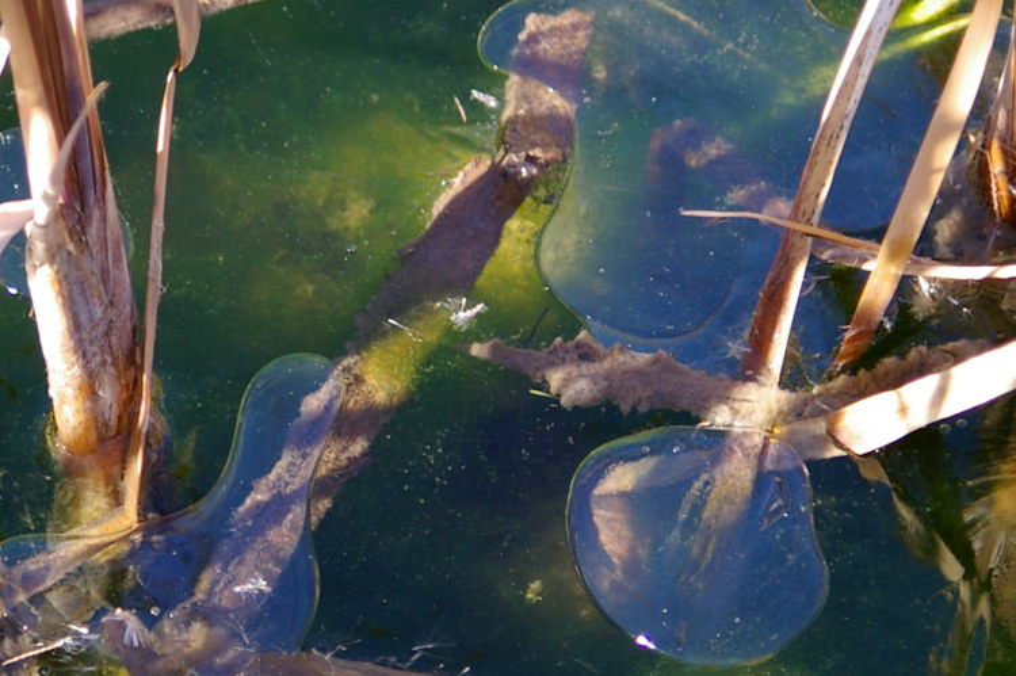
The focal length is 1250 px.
<question>What's the grasp width for the large oval bubble at pixel <698, 541>?</question>
<answer>4 inches</answer>
